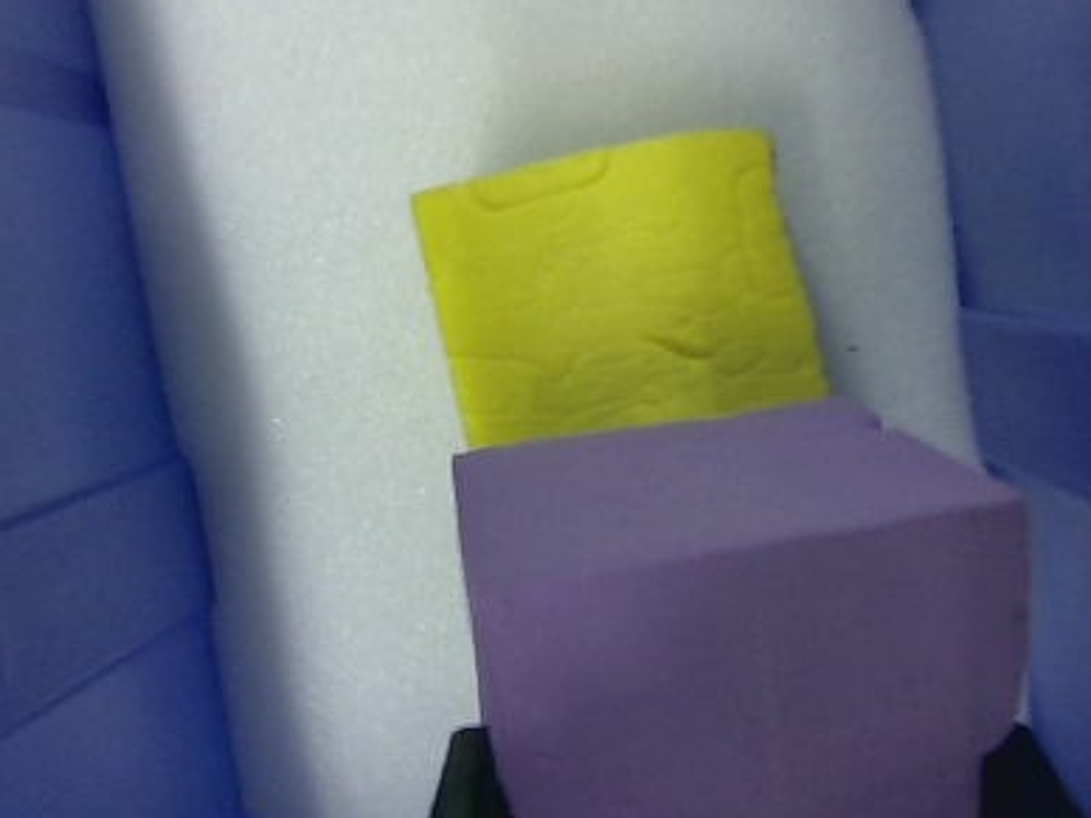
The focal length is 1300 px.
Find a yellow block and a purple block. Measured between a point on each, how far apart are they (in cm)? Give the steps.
Yellow block: pixel (620, 288), depth ≈ 21.5 cm
Purple block: pixel (743, 692), depth ≈ 13.5 cm
Difference across the image ≈ 4.7 cm
Depth difference = 21.5 - 13.5 = 8.0 cm
Total distance = sqrt(difference across the image^2 + depth difference^2) = sqrt(4.7^2 + 8.0^2) = 9.3 cm
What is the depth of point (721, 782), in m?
0.14
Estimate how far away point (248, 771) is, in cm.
27.8
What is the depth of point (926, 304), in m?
0.27
